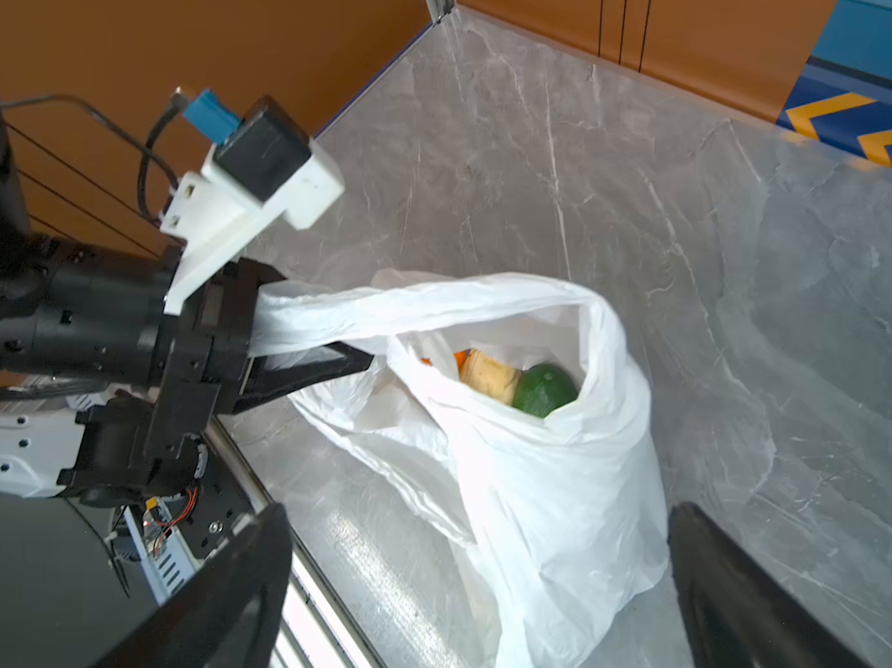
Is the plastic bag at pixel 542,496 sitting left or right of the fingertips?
Pretty sure it's right.
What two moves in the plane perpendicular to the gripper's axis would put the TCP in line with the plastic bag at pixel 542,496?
Go 32 mm to the right and 96 mm down.
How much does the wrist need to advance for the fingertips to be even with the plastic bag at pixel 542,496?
80 mm in the pointing direction.
